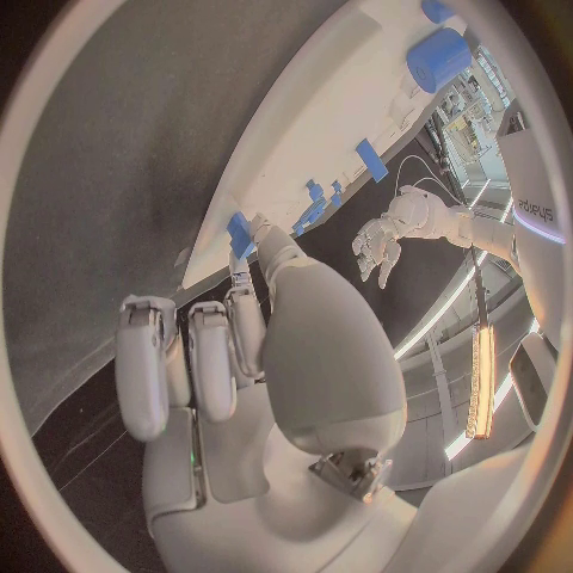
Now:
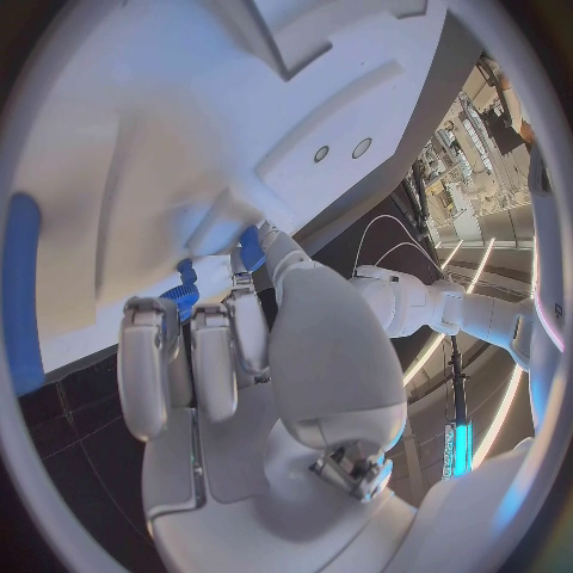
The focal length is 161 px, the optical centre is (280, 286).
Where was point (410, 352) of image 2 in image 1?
[440, 282]
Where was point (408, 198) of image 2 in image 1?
[430, 138]
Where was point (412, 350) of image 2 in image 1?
[442, 279]
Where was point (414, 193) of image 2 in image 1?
[435, 135]
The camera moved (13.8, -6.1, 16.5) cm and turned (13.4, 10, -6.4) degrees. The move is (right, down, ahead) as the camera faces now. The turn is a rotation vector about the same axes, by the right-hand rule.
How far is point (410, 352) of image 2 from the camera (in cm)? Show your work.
Match in image 1: (440, 282)
Lens distortion: too large to triangulate
Depth ~ 102.9 cm
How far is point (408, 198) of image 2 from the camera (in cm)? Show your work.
Match in image 1: (430, 138)
Lens distortion: too large to triangulate
Depth ~ 54.0 cm
